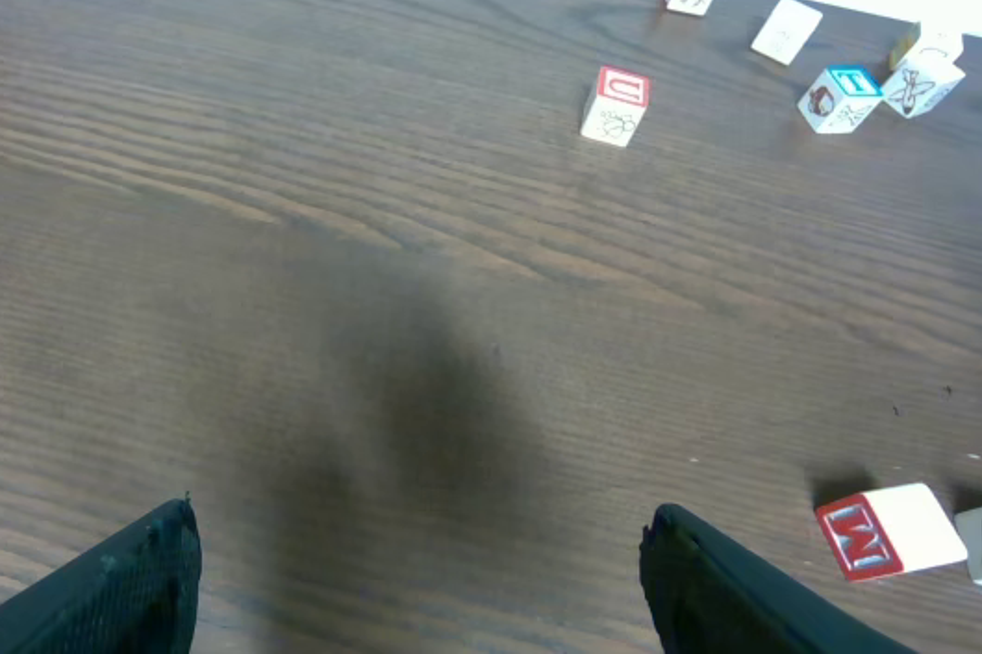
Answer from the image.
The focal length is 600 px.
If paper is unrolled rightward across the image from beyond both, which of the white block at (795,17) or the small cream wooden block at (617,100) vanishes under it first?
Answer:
the small cream wooden block
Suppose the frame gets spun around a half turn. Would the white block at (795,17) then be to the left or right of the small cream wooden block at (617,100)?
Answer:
left
